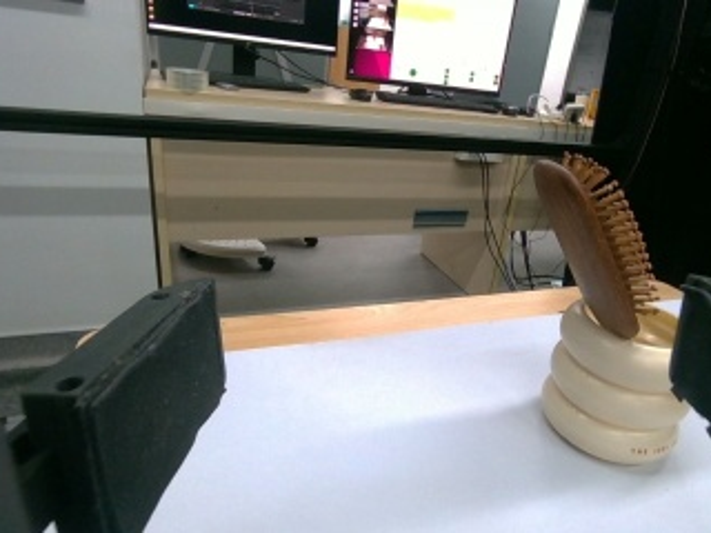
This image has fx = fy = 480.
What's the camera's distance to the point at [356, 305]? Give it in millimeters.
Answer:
1880
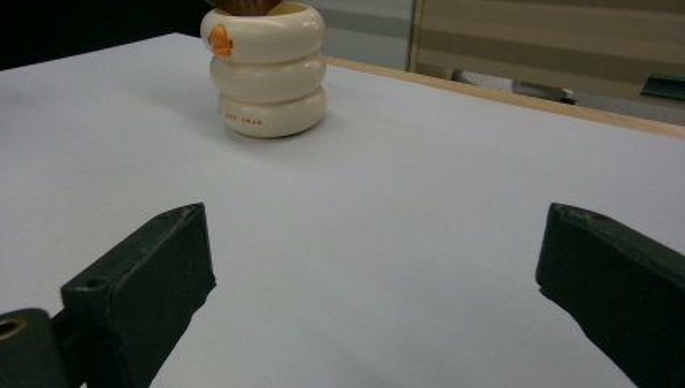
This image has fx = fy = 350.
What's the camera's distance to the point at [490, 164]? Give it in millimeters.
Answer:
283
